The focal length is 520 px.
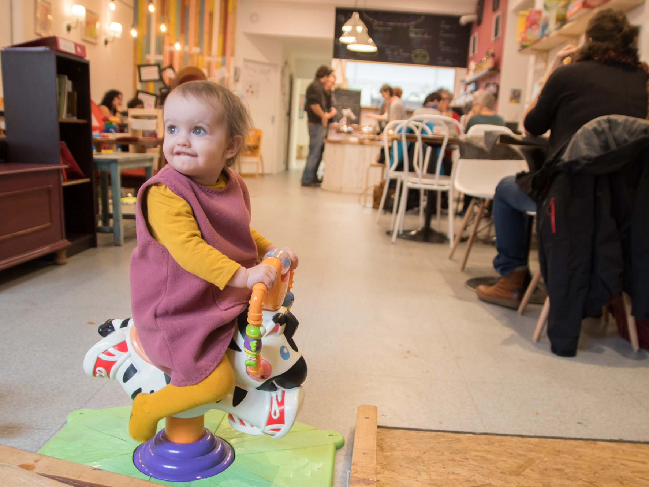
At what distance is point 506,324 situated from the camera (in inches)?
87.1

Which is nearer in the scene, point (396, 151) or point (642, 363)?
point (642, 363)

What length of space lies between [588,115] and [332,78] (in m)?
5.52

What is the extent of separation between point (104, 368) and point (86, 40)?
6539mm

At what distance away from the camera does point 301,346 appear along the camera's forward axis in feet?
6.03

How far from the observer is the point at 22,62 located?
2.64 metres

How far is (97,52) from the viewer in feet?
22.0

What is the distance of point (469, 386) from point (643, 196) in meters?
0.89

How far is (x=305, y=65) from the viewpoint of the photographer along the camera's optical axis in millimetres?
11516

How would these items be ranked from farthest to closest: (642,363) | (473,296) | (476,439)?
(473,296) → (642,363) → (476,439)

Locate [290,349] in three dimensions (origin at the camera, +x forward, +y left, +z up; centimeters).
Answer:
(96, 6, -19)

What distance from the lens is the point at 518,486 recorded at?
3.55 ft

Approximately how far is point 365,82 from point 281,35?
5.37 feet

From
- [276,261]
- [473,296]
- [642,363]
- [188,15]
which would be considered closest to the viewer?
[276,261]

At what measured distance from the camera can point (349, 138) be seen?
6.88m

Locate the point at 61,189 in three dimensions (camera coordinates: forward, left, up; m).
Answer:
(2.71, 1.38, 0.28)

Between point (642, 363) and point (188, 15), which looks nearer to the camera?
point (642, 363)

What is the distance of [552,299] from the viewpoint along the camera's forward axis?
187 cm

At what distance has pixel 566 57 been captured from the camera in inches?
115

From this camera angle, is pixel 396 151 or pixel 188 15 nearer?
pixel 396 151

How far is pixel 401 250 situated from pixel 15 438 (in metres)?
2.74

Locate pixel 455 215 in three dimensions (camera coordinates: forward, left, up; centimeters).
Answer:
(551, -137, 29)

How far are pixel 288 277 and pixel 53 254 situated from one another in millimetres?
2323
